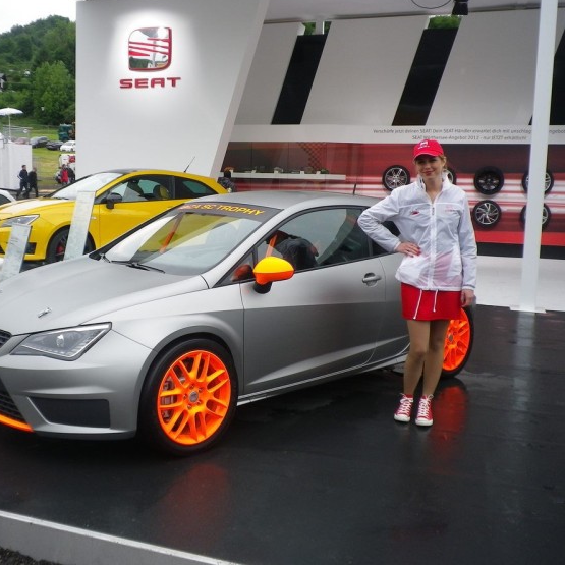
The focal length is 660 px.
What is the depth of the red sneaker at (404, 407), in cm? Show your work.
Edge pixels: (405, 395), (401, 423)
True size parallel to the image plane ≈ 17.8 cm
Size in pixels = √((405 − 401)² + (423 − 395)²) = 28 px
Depth = focal length × true size ÷ size in pixels = 660 × 17.8 ÷ 28 = 419.6 cm
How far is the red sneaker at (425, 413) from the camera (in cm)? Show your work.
Edge pixels: (423, 395), (423, 427)
True size parallel to the image plane ≈ 19.4 cm
Size in pixels = 427 − 395 = 32 px
Depth = focal length × true size ÷ size in pixels = 660 × 19.4 ÷ 32 = 400.1 cm
